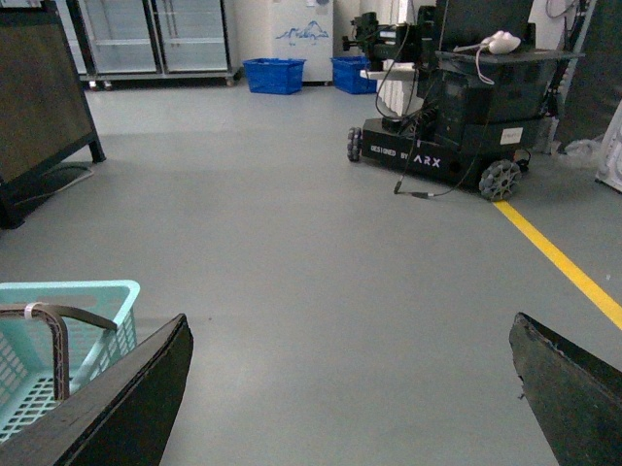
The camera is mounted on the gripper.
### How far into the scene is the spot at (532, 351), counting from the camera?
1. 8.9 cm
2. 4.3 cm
1

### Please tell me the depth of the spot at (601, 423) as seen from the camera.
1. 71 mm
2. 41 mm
1

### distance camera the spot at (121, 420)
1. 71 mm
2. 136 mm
1

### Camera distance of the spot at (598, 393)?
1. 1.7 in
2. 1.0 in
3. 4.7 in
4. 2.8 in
4

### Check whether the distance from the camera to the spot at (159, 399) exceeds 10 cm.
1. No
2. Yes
1

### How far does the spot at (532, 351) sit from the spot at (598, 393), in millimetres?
18 mm

